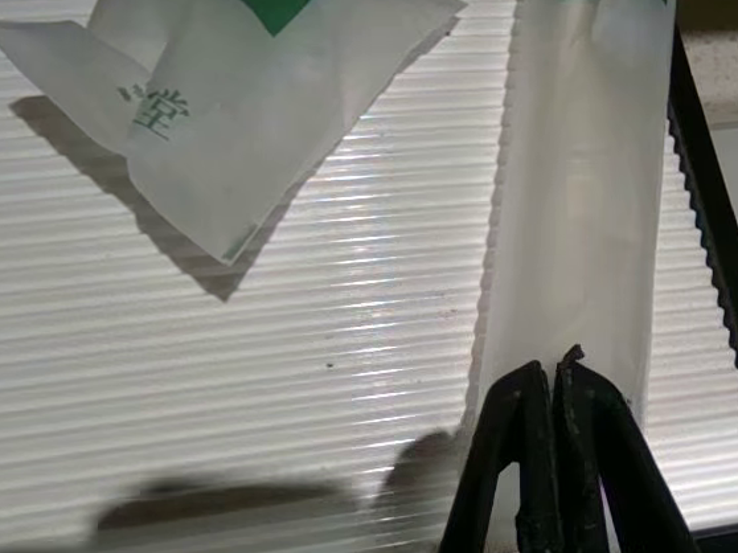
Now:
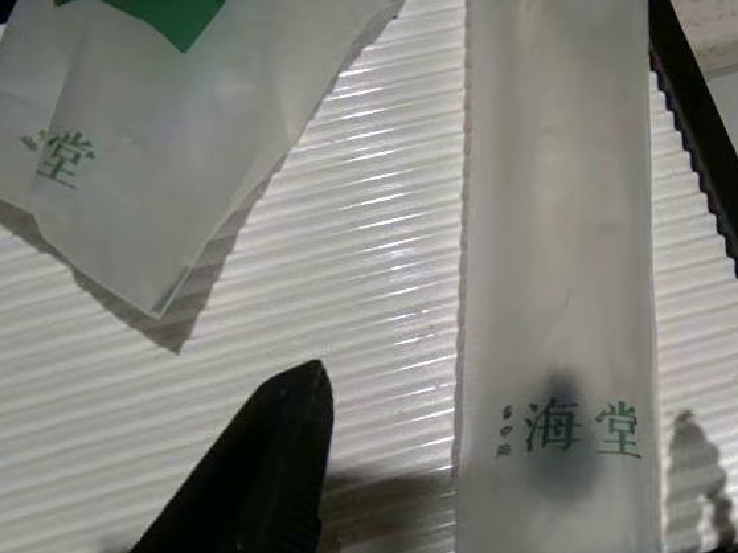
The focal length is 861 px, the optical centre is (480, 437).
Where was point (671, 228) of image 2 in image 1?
[669, 255]
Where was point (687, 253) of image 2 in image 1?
[679, 278]
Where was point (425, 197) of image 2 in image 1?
[458, 196]
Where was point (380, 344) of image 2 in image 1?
[406, 319]
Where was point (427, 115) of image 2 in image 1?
[467, 125]
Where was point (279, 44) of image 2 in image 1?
[353, 41]
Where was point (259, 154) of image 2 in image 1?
[323, 135]
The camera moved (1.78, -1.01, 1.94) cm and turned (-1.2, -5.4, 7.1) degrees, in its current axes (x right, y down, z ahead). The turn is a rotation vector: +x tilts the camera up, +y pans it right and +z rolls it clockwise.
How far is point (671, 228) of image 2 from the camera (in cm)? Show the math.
In image 1: (669, 255)
Lens distortion: small
Without the rotation = (669, 255) rotated by (1.2, 5.4, -7.1) degrees = (731, 204)
Shift in x = 731 - 671 = 60 px
Pixels from centre = 731 - 480 = 251 px
Depth = (focal length × move right - pixels from centre × move ahead) / shift = (861 × 1.78 - 251 × 1.94) / 60 = (1532.58 - 486.94) / 60 = 1045.64 / 60 = 17.4 cm
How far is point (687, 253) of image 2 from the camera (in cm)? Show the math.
In image 1: (679, 278)
Lens distortion: small
Without the rotation = (679, 278) rotated by (1.2, 5.4, -7.1) degrees = (744, 226)
Shift in x = 744 - 687 = 57 px
Pixels from centre = 744 - 480 = 264 px
Depth = (focal length × move right - pixels from centre × move ahead) / shift = (861 × 1.78 - 264 × 1.94) / 57 = (1532.58 - 512.16) / 57 = 1020.42 / 57 = 17.9 cm
